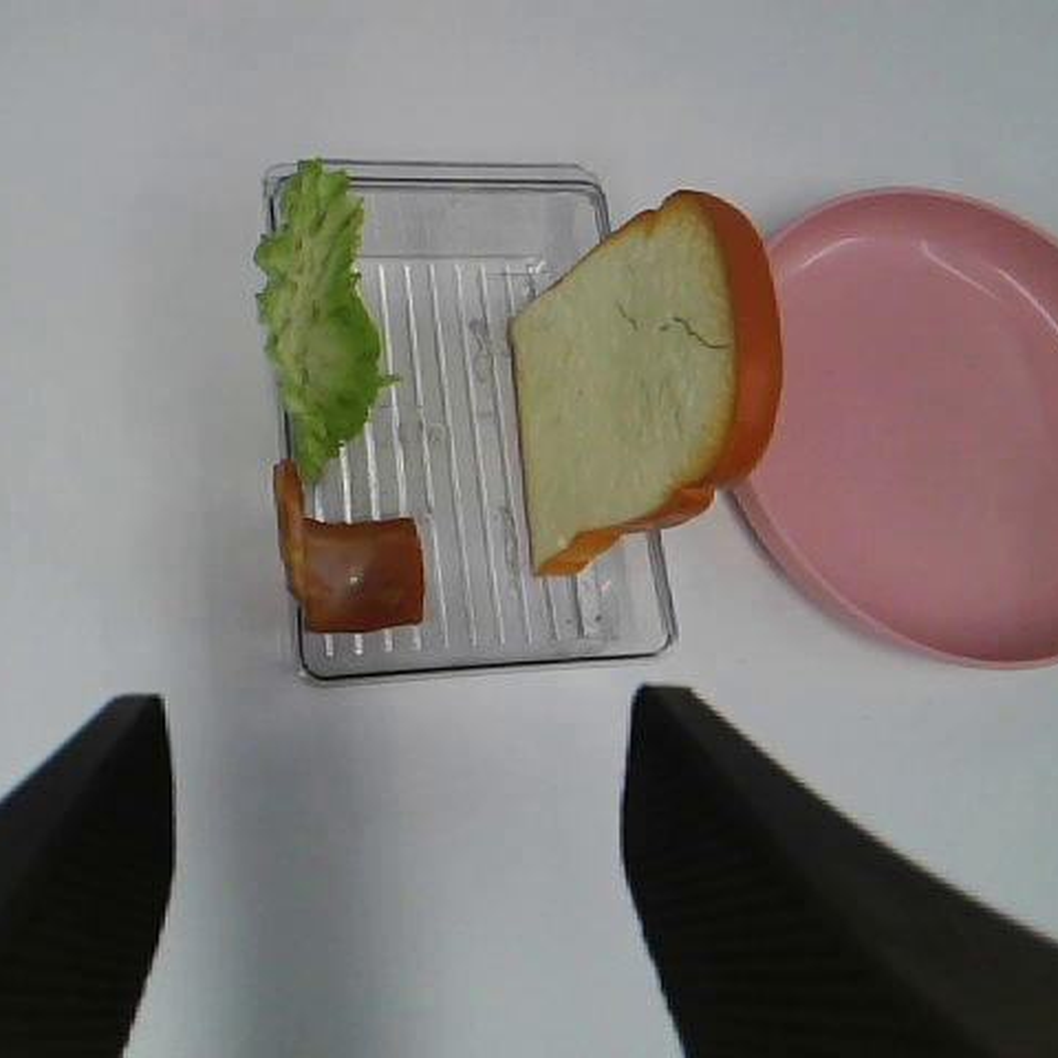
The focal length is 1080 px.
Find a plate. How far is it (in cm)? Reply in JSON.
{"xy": [924, 490], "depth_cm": 46.5}
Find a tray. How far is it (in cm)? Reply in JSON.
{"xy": [466, 243], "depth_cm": 45.7}
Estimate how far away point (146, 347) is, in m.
0.423
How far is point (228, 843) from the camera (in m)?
0.375
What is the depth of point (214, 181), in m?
0.451
